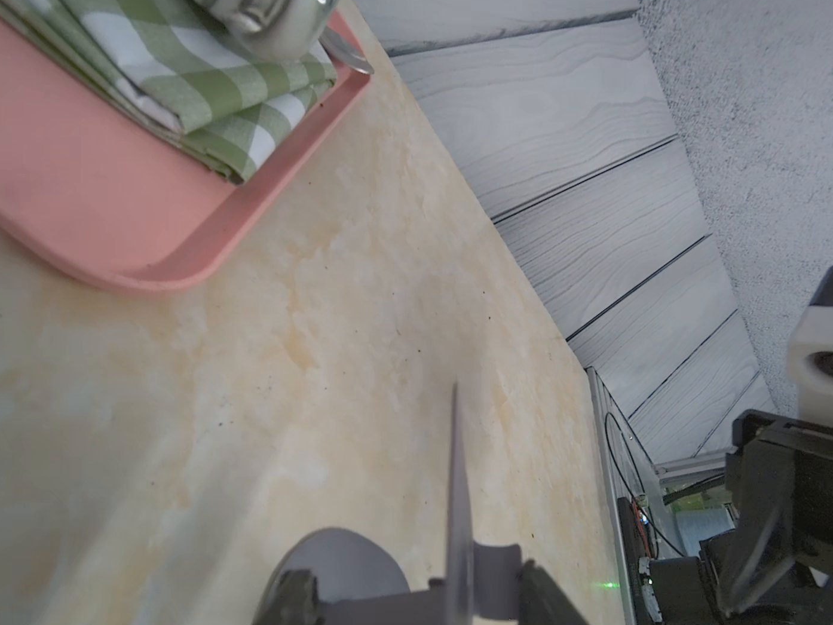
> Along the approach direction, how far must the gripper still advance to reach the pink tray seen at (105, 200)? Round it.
Roughly 7 cm.
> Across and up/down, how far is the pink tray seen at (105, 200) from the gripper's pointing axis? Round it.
The gripper should go 10 cm to the left and 7 cm up.
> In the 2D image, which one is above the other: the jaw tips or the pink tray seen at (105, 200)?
The pink tray seen at (105, 200) appears above the jaw tips in the 2D image.
